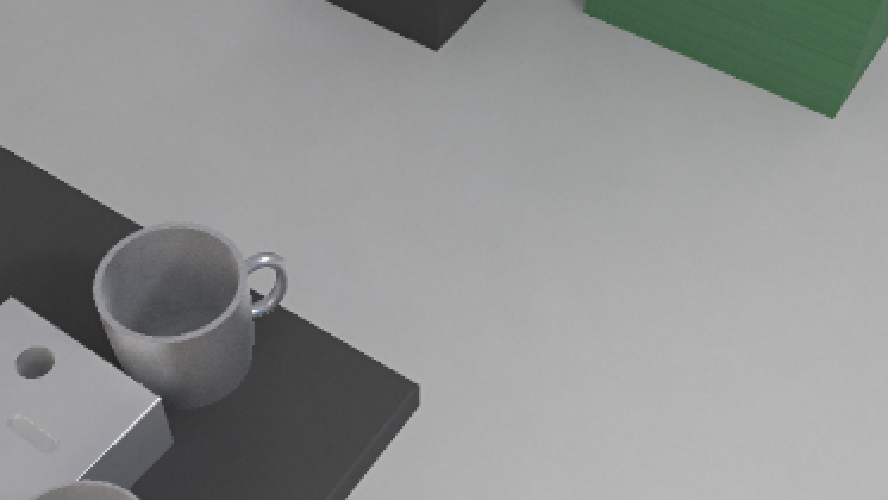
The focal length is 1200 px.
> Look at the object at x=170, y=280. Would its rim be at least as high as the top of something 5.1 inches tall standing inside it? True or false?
False
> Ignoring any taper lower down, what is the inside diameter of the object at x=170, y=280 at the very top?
~3.5 inches
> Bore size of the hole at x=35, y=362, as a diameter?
~1.0 inches
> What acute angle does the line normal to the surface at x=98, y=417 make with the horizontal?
~90°
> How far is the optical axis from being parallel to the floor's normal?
~39°
